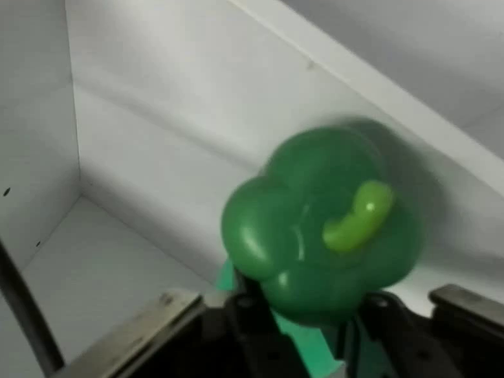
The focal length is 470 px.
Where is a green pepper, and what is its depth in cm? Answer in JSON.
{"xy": [319, 225], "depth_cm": 11.9}
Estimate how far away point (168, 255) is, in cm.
37.3
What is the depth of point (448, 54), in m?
0.28
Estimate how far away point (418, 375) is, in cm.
9.0
